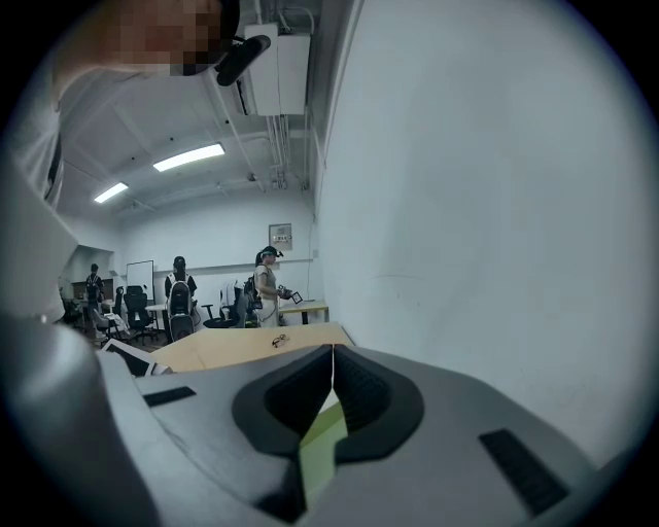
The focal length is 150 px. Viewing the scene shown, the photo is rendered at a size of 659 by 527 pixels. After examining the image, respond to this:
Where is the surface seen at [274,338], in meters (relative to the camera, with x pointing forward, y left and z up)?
(0.828, 0.329, -0.421)

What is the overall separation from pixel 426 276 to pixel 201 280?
3979 mm

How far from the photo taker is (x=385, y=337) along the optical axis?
16.13 inches

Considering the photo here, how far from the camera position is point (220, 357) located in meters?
0.575

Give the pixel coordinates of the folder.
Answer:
(327, 433)

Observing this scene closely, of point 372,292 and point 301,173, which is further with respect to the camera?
point 301,173

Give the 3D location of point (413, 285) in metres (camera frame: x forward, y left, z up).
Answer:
(0.291, -0.165, -0.040)

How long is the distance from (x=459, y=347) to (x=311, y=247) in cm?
314.5

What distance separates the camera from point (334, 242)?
1.248m

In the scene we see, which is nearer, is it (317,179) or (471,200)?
(471,200)

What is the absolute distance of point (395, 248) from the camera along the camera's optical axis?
35.3 centimetres

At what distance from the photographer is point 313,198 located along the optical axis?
3.278 meters

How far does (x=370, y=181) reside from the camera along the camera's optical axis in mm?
466

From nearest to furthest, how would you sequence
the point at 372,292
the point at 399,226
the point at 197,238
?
the point at 399,226 → the point at 372,292 → the point at 197,238

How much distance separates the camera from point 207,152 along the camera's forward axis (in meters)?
1.555

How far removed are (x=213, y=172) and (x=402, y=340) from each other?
13.152 ft

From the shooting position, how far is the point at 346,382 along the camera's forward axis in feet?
0.263

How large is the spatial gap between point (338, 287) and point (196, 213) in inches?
150.17
